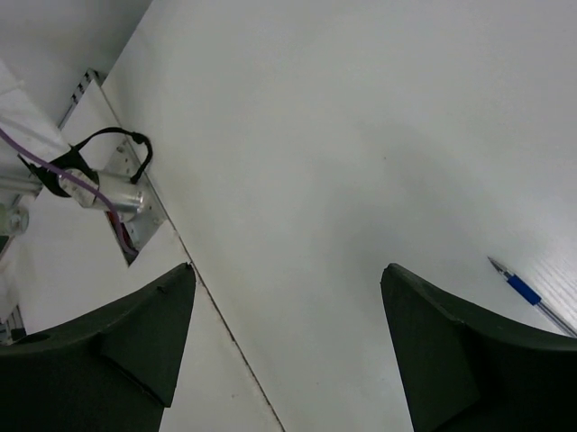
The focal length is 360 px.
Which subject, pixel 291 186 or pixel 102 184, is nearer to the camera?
pixel 291 186

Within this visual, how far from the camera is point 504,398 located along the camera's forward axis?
0.214 feet

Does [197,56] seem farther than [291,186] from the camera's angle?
Yes

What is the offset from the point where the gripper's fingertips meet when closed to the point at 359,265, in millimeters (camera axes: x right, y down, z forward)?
(76, 30, 254)

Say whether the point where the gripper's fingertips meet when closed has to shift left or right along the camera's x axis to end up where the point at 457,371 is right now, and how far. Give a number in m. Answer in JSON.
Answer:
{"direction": "right", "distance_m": 0.041}

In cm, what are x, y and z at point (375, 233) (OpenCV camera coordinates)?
(9.0, 1.5, 39.6)

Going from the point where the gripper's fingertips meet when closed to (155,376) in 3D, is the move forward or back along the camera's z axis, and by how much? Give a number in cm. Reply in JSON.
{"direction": "back", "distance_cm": 4.5}

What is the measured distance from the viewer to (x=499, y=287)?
0.329m

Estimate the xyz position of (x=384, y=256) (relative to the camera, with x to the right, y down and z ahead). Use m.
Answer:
(0.098, 0.039, 0.389)

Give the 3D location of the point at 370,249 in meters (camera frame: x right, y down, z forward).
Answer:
(0.085, 0.033, 0.397)

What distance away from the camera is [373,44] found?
0.418 metres

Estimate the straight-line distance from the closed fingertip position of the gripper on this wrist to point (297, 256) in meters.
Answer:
0.299

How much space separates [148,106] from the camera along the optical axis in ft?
2.091

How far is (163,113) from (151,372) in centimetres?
58.9

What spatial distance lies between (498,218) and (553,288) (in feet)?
0.247

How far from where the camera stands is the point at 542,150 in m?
0.321

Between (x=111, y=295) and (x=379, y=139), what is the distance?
544mm

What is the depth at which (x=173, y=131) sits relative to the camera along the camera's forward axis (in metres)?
0.594

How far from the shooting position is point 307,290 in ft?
1.424

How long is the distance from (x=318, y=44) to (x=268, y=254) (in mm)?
282

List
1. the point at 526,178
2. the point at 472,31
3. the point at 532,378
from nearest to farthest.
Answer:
the point at 532,378
the point at 526,178
the point at 472,31

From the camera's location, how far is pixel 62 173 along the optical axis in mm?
491

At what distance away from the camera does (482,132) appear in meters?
0.349

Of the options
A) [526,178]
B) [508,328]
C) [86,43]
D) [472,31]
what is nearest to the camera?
[508,328]

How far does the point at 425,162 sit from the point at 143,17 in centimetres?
61.8

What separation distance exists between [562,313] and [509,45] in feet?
0.839

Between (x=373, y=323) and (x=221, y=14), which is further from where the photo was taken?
(x=221, y=14)
